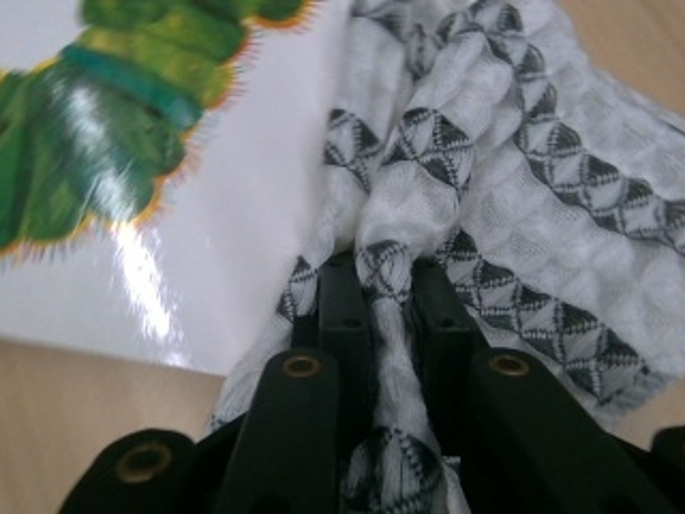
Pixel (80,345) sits 0.108 metres from the camera.
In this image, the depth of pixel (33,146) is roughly 0.117 metres.
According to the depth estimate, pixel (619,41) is 0.133 metres from the camera.
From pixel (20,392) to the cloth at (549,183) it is 0.129 metres.
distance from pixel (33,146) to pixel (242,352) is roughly 0.076 metres
